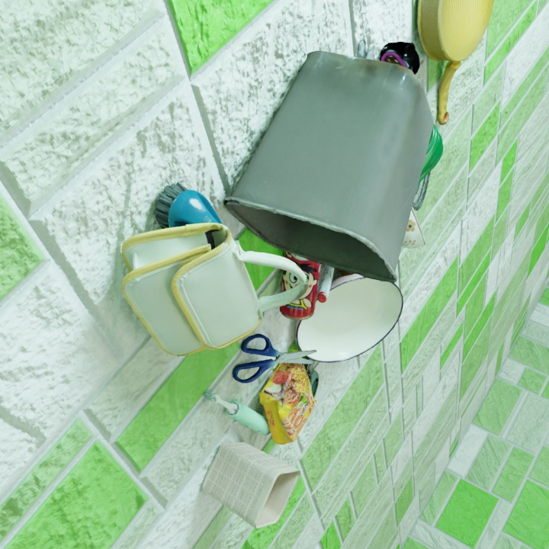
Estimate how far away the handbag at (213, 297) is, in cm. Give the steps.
Edge pixels: (122, 290), (306, 290)
Real size parallel to the image plane ≈ 19.5 cm
Apparent size = 306 - 122 = 184 px
Focal length ≈ 700 px
Distance from the camera = focal length · real size / apparent size = 700 · 19.5 / 184 = 74.2 cm
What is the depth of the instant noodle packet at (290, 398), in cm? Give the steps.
Edge pixels: (287, 362), (287, 443)
Real size parallel to the image plane ≈ 13.3 cm
Apparent size = 443 - 362 = 81 px
Distance from the camera = focal length · real size / apparent size = 700 · 13.3 / 81 = 114.9 cm
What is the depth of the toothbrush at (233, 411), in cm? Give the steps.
Edge pixels: (205, 393), (269, 431)
Real size parallel to the image plane ≈ 11.3 cm
Apparent size = √((269 - 205)² + (431 - 393)²) = 74 px
Distance from the camera = focal length · real size / apparent size = 700 · 11.3 / 74 = 106.9 cm
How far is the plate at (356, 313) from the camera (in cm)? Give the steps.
Edge pixels: (384, 281), (318, 361)
Real size parallel to the image plane ≈ 17.2 cm
Apparent size = √((384 - 318)² + (361 - 281)²) = 104 px
Distance from the camera = focal length · real size / apparent size = 700 · 17.2 / 104 = 115.8 cm
